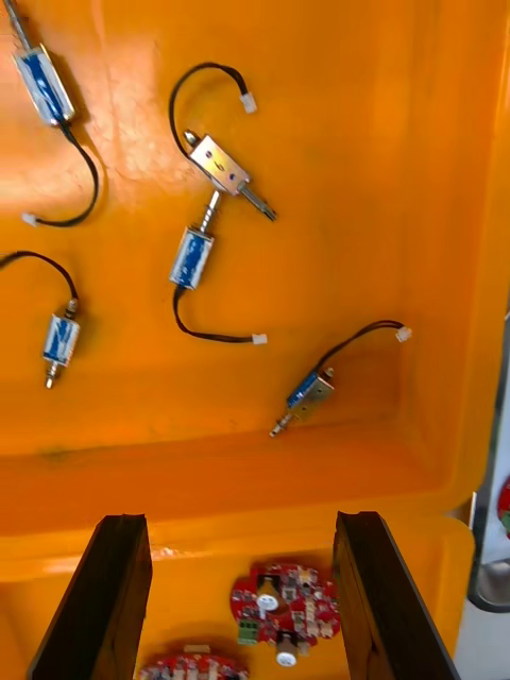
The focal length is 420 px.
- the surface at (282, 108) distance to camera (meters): 0.208
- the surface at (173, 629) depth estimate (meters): 0.337
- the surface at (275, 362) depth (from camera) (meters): 0.258
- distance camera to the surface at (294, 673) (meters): 0.364
